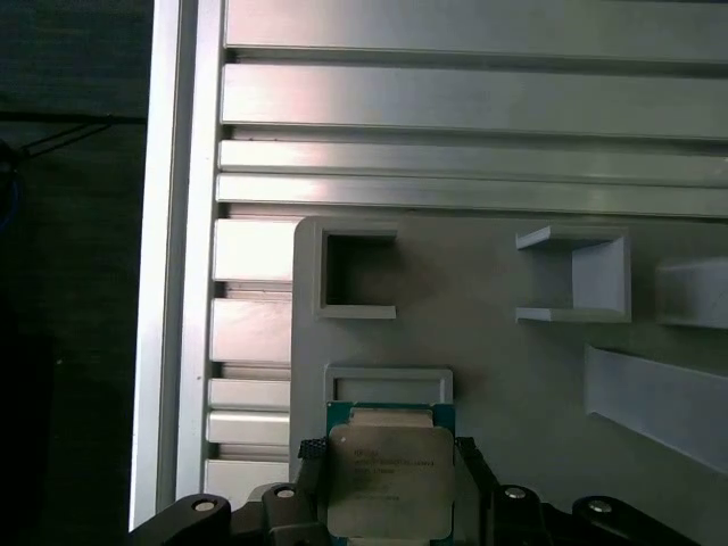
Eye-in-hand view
Measured from the camera, the cpu at (387, 484) is 0.151 meters away.
The estimated depth of the spot at (159, 49) from the camera is 0.228 meters.
A string stretched from the grey fixture plate at (511, 375) to the cpu at (387, 484) would measure 0.093 meters.
Depth-wise, of the grey fixture plate at (511, 375) and the spot at (57, 91), the nearer is the grey fixture plate at (511, 375).
Seen from the camera, the spot at (647, 383) lies at a depth of 0.172 meters.
From the viewpoint of this photo, the spot at (453, 248) is 0.218 meters away.
Between the spot at (102, 341) and the spot at (471, 246), the greater distance from the camera belongs to the spot at (102, 341).
